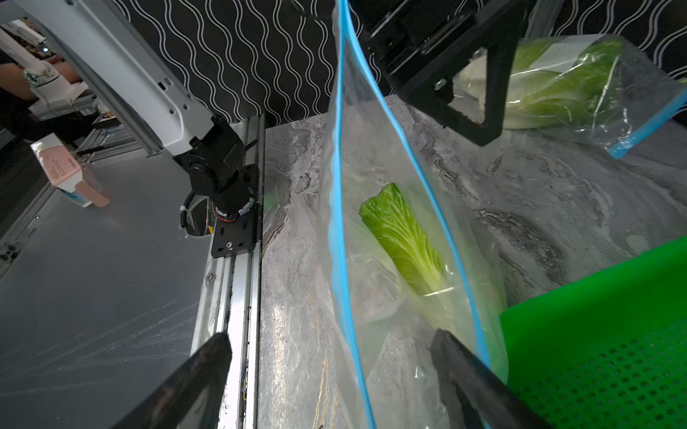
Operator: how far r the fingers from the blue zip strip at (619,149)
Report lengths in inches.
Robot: about 17.4 in
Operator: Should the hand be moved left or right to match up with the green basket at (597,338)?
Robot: right
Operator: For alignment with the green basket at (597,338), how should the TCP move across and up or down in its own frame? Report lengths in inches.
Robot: 10.3 in to the right, then 4.9 in down
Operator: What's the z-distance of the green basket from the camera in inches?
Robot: about 9.4 in
